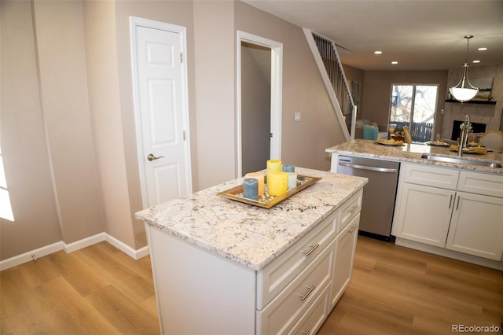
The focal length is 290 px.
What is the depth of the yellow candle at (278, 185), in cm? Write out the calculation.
Endpoints: (277, 171), (277, 196)
Actual span ≈ 14.3 cm
Apparent span = 196 − 171 = 25 px
Distance from the camera = focal length × actual span ÷ apparent span = 290 × 14.3 ÷ 25 = 165.9 cm
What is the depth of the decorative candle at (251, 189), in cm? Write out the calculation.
Endpoints: (250, 177), (250, 199)
Actual span ≈ 11.8 cm
Apparent span = 199 − 177 = 22 px
Distance from the camera = focal length × actual span ÷ apparent span = 290 × 11.8 ÷ 22 = 155.5 cm
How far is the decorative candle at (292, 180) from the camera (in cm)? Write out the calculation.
Endpoints: (289, 172), (289, 190)
Actual span ≈ 11.0 cm
Apparent span = 190 − 172 = 18 px
Distance from the camera = focal length × actual span ÷ apparent span = 290 × 11.0 ÷ 18 = 177.2 cm
